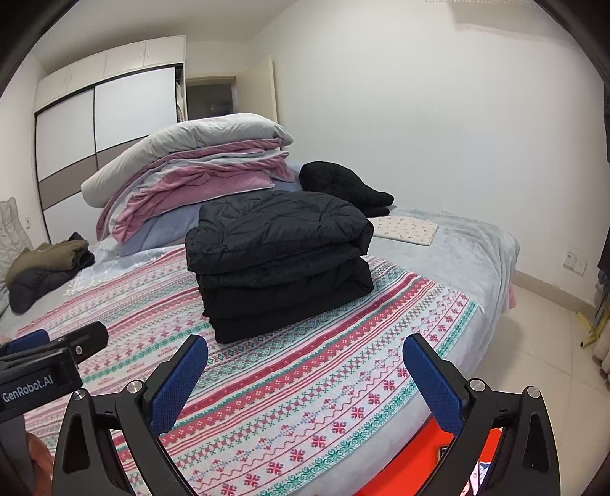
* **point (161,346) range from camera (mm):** 349
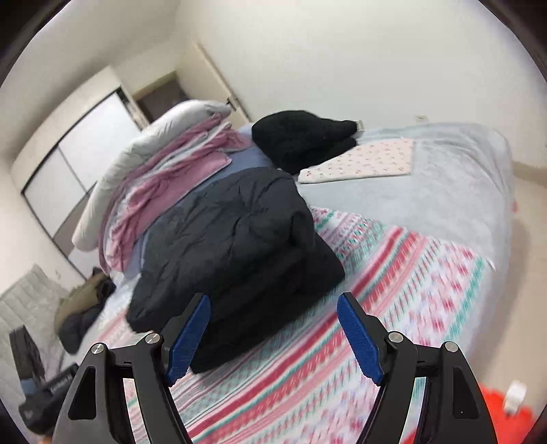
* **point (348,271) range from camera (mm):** 300
